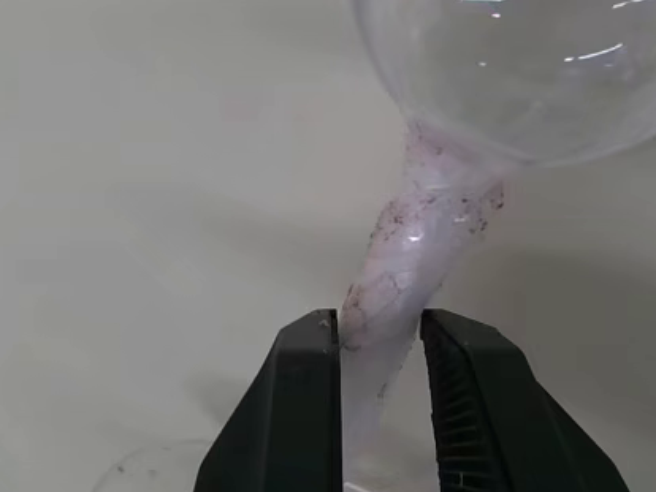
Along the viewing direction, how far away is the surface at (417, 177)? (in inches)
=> ~3.8 inches
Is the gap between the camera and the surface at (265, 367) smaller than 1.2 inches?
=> No
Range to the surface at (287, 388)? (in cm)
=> ~7.1 centimeters
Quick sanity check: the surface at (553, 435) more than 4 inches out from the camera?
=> No
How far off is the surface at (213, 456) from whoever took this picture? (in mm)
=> ~66 millimeters
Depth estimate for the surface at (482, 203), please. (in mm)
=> ~96 millimeters
